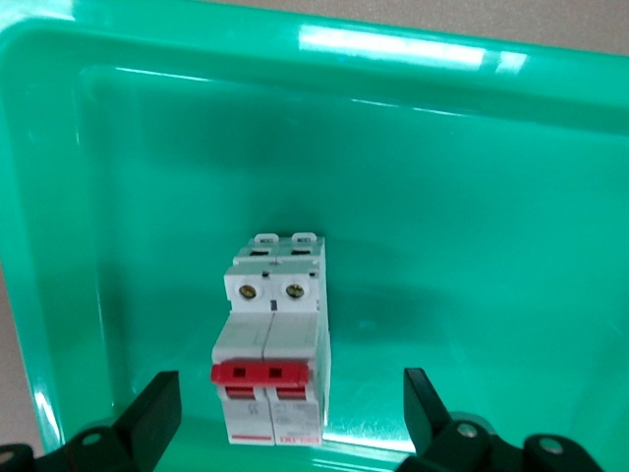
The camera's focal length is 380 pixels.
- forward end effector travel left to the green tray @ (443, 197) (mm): 11
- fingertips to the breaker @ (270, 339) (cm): 4.1
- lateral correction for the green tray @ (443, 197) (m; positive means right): 0.067
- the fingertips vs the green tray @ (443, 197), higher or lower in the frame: lower
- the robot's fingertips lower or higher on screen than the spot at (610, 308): lower
